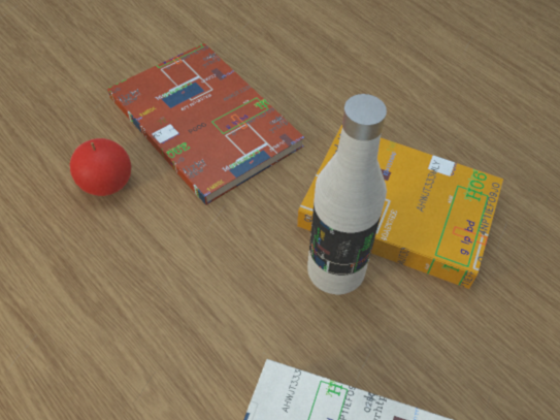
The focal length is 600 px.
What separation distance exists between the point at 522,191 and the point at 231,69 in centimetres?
38.2

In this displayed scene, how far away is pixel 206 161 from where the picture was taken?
670 mm

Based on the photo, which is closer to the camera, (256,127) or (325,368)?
(325,368)

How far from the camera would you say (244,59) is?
0.789 m

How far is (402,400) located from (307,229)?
0.202m

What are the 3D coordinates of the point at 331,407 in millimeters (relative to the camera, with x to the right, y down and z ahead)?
(41, 157, 472)

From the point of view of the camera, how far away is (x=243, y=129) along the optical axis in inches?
27.46

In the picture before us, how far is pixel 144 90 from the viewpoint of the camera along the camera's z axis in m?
0.731

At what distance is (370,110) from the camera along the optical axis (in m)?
0.421

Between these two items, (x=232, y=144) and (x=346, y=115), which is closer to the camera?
(x=346, y=115)

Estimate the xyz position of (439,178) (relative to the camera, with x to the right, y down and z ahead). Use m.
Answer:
(0.175, -0.035, 0.643)

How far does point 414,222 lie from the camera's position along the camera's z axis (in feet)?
1.998

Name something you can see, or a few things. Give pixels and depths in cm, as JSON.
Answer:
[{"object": "book", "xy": [427, 212], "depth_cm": 61.7}, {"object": "bottle", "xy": [349, 200], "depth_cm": 47.3}]

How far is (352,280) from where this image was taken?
1.886 feet

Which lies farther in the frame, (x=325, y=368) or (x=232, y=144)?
(x=232, y=144)

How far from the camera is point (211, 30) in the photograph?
2.692 feet

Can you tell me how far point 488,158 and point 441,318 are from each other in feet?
0.738

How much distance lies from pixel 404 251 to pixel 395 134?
18.2cm
